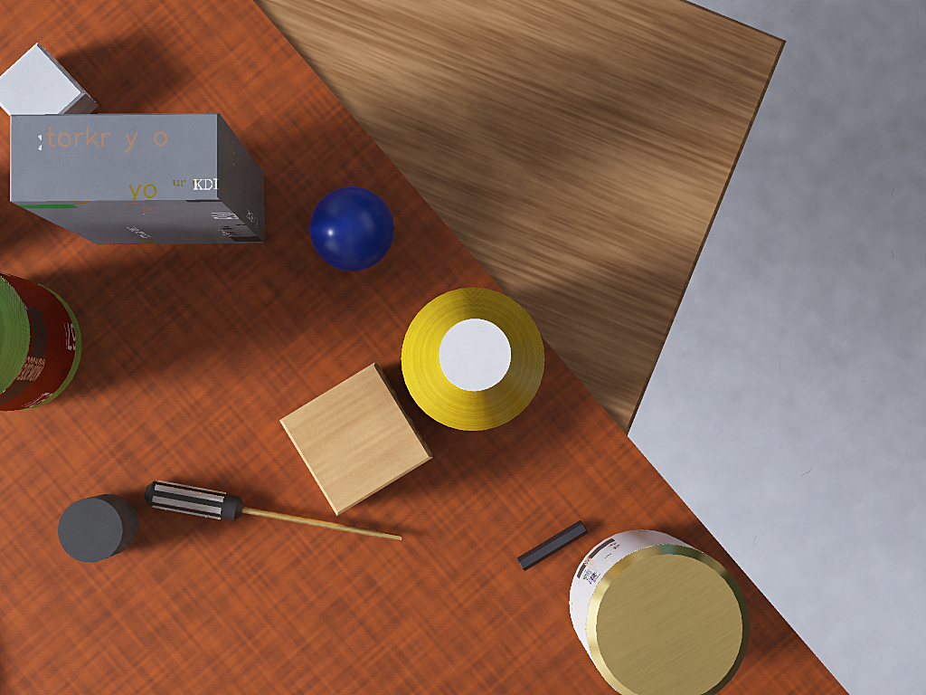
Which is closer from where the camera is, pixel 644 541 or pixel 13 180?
pixel 13 180

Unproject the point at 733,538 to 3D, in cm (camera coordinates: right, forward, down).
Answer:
(28.2, 175.1, 19.9)

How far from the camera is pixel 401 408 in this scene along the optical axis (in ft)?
2.670

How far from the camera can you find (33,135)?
0.695m

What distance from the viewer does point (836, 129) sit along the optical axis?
1.770m

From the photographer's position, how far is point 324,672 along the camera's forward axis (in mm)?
861

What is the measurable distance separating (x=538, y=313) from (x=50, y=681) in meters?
0.314

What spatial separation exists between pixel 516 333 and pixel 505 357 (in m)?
0.036

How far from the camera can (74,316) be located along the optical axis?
0.866 meters

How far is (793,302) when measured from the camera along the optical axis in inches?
69.38

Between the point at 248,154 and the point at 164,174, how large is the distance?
0.359 feet

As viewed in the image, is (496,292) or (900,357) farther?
(900,357)

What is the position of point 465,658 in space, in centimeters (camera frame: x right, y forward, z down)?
(0.1, 86.2, 15.9)

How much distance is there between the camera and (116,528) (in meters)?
0.820

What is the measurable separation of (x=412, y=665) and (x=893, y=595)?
1012 mm

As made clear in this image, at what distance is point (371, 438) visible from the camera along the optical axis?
81.2cm

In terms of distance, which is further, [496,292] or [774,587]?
[774,587]
